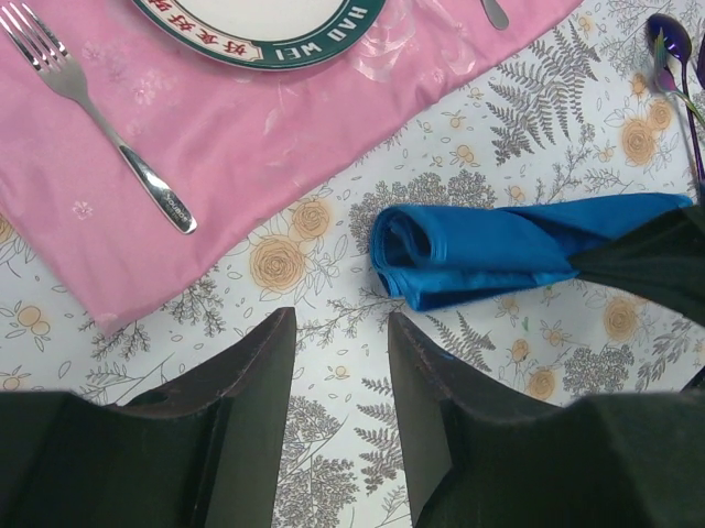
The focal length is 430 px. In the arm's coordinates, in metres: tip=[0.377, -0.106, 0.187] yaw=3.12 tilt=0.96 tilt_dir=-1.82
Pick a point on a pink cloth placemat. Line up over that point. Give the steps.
Pink cloth placemat: pixel (240, 140)
Going straight down, the gripper lands at: (271, 303)
Offset right in the picture ≈ -0.023 m
Offset up in the picture ≈ 0.113 m
Picture right, in the arm's axes = (cos(yaw), sin(yaw)) = (cos(3.12), sin(3.12)) = (-1.000, 0.022)
Picture up, in the arm's axes = (-sin(yaw), cos(yaw)) = (-0.022, -1.000)
Move = offset right × picture right + offset up × picture up = -0.023 × (-1.000, 0.022) + 0.113 × (-0.022, -1.000) = (0.021, -0.114) m
Target = tip + move = (0.377, -0.106) + (0.021, -0.114) = (0.398, -0.220) m
Distance to move = √(0.021² + (-0.114)²) = 0.116 m
Already lined up (within 0.02 m)? 0.116 ≥ 0.02, so no
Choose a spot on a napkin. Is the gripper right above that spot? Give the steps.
Napkin: pixel (438, 255)
Going straight down, the gripper lands at: (271, 303)
Offset right in the picture ≈ 0.092 m
Offset up in the picture ≈ 0.031 m
Picture right, in the arm's axes = (cos(yaw), sin(yaw)) = (cos(3.12), sin(3.12)) = (-1.000, 0.022)
Picture up, in the arm's axes = (-sin(yaw), cos(yaw)) = (-0.022, -1.000)
Move = offset right × picture right + offset up × picture up = 0.092 × (-1.000, 0.022) + 0.031 × (-0.022, -1.000) = (-0.093, -0.029) m
Target = tip + move = (0.377, -0.106) + (-0.093, -0.029) = (0.284, -0.135) m
Distance to move = √((-0.093)² + (-0.029)²) = 0.097 m
Lined up (within 0.02 m)? 0.097 ≥ 0.02, so no
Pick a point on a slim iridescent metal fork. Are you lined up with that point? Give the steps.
Slim iridescent metal fork: pixel (60, 70)
Going straight down, the gripper lands at: (271, 303)
Offset right in the picture ≈ -0.134 m
Offset up in the picture ≈ 0.144 m
Picture right, in the arm's axes = (cos(yaw), sin(yaw)) = (cos(3.12), sin(3.12)) = (-1.000, 0.022)
Picture up, in the arm's axes = (-sin(yaw), cos(yaw)) = (-0.022, -1.000)
Move = offset right × picture right + offset up × picture up = -0.134 × (-1.000, 0.022) + 0.144 × (-0.022, -1.000) = (0.131, -0.147) m
Target = tip + move = (0.377, -0.106) + (0.131, -0.147) = (0.508, -0.253) m
Distance to move = √(0.131² + (-0.147)²) = 0.197 m
Lined up (within 0.02 m)? 0.197 ≥ 0.02, so no
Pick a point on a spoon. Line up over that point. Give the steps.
Spoon: pixel (502, 22)
Going straight down, the gripper lands at: (271, 303)
Offset right in the picture ≈ 0.190 m
Offset up in the picture ≈ 0.236 m
Picture right, in the arm's axes = (cos(yaw), sin(yaw)) = (cos(3.12), sin(3.12)) = (-1.000, 0.022)
Picture up, in the arm's axes = (-sin(yaw), cos(yaw)) = (-0.022, -1.000)
Move = offset right × picture right + offset up × picture up = 0.190 × (-1.000, 0.022) + 0.236 × (-0.022, -1.000) = (-0.195, -0.232) m
Target = tip + move = (0.377, -0.106) + (-0.195, -0.232) = (0.182, -0.338) m
Distance to move = √((-0.195)² + (-0.232)²) = 0.303 m
Already lined up (within 0.02 m)? 0.303 ≥ 0.02, so no
